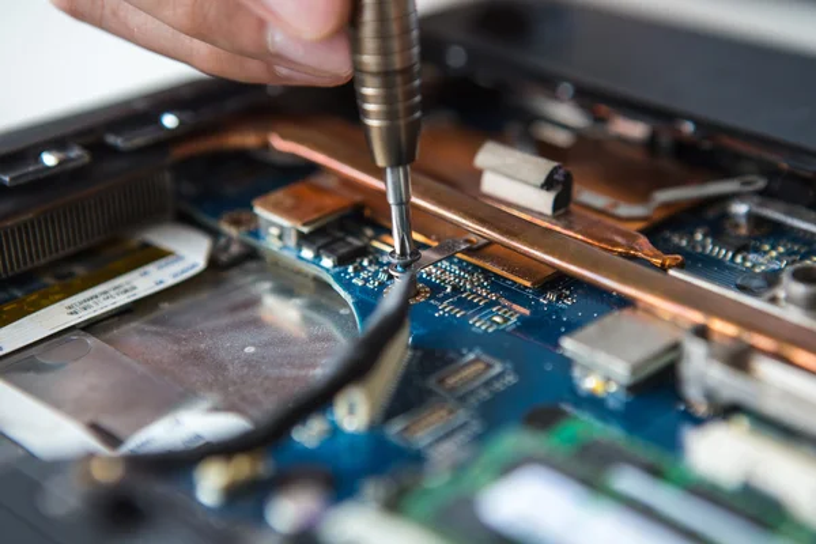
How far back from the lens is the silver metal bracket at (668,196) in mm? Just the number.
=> 330
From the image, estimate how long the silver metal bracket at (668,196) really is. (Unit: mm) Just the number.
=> 40
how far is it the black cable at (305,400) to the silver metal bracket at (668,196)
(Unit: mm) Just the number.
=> 110
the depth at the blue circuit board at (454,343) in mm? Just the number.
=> 285
